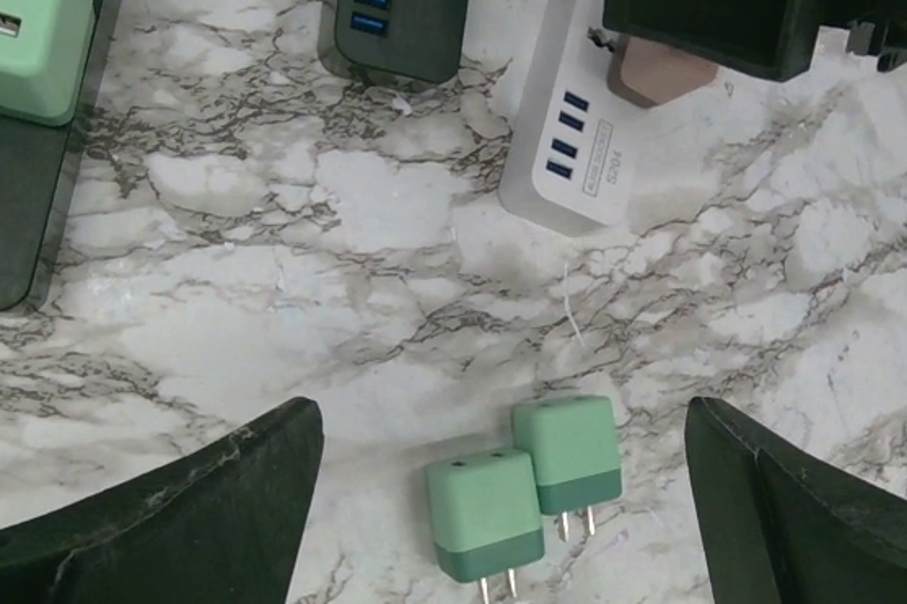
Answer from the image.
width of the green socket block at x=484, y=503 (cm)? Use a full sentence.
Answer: A grasp on the green socket block at x=484, y=503 requires a jaw opening of about 4.4 cm.
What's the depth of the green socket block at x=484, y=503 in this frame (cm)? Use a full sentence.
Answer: Looking through the camera, the green socket block at x=484, y=503 is about 28.1 cm away.
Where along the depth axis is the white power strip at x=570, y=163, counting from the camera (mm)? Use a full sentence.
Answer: The white power strip at x=570, y=163 lies at roughly 298 mm from the camera.
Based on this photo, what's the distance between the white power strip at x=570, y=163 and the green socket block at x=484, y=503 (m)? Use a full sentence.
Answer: The real-world distance between the white power strip at x=570, y=163 and the green socket block at x=484, y=503 is approximately 0.145 m.
